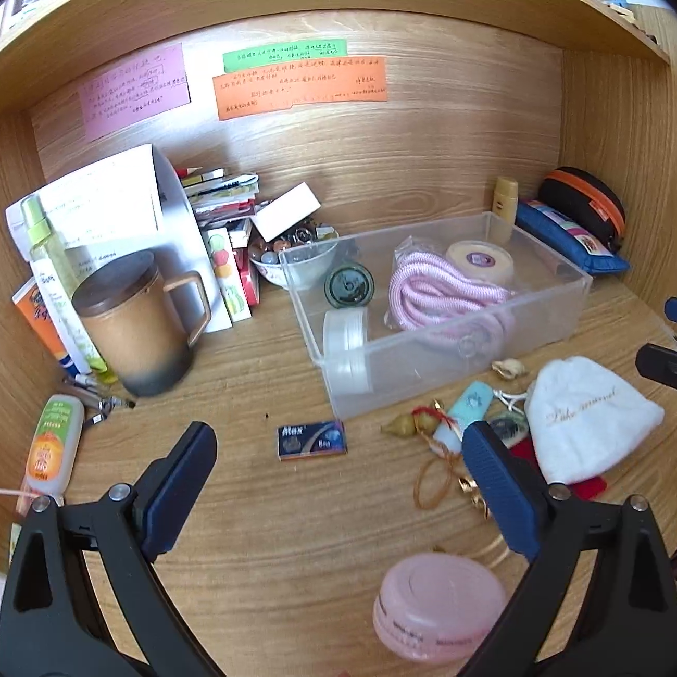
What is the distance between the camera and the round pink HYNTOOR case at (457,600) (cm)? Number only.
9.9

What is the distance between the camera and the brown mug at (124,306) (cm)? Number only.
20.7

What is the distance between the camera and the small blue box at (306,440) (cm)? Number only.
21.7

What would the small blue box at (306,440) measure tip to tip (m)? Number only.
0.048

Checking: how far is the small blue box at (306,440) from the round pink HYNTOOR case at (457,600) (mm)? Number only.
147

